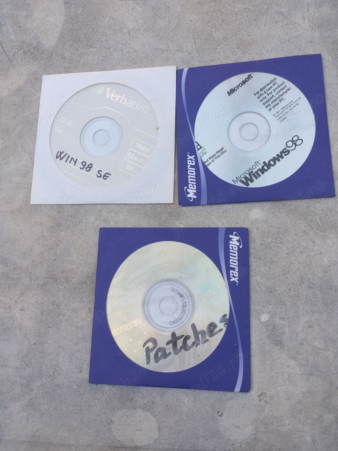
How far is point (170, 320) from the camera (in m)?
0.267
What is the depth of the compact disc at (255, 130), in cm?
28.3
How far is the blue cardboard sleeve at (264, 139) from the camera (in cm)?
28.3
